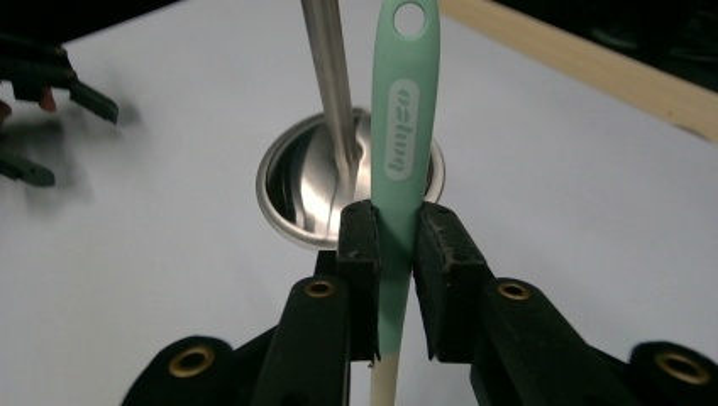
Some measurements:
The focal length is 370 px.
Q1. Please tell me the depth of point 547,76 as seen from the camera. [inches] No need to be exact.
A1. 13

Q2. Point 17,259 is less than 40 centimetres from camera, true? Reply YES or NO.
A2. YES

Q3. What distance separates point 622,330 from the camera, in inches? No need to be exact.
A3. 8

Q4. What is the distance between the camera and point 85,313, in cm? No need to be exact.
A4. 25

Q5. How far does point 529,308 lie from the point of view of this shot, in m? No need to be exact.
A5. 0.06

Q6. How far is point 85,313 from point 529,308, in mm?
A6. 285

